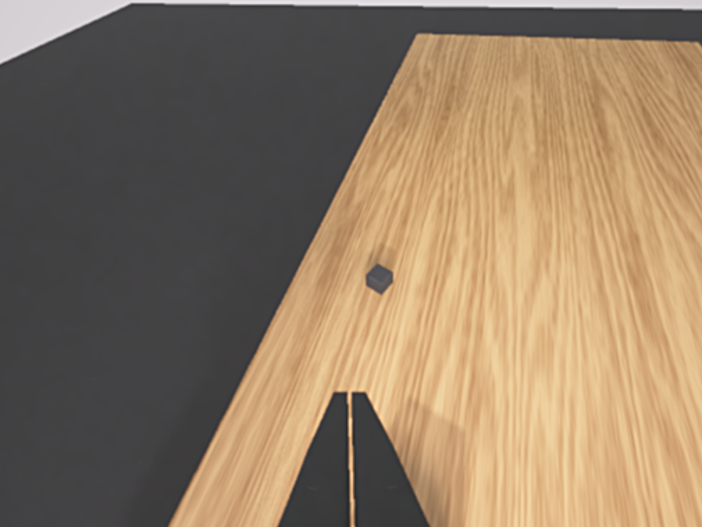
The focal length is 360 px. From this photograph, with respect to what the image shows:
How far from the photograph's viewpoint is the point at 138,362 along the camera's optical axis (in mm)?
1307

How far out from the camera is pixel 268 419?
269mm

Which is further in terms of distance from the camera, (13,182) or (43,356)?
(13,182)

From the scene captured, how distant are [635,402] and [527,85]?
1.679 ft

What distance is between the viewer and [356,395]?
12.2cm

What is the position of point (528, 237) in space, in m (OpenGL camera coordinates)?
(0.184, 0.027, -0.369)

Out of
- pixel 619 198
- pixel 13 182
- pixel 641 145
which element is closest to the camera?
pixel 619 198

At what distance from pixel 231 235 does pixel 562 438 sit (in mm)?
1644

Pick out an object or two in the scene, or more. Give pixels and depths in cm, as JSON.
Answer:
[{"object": "block", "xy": [378, 278], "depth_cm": 32.4}]

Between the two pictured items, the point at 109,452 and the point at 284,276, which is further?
the point at 284,276

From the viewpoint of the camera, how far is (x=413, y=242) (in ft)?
1.23

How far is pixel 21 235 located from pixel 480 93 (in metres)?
2.25

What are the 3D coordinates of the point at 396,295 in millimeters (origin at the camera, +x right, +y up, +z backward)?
(43, -30, -334)

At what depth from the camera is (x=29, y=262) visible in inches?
66.17

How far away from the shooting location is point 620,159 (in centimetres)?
44.1

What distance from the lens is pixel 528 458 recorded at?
0.792 ft

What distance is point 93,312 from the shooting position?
1.47 m

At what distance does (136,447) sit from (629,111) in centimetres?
146.3
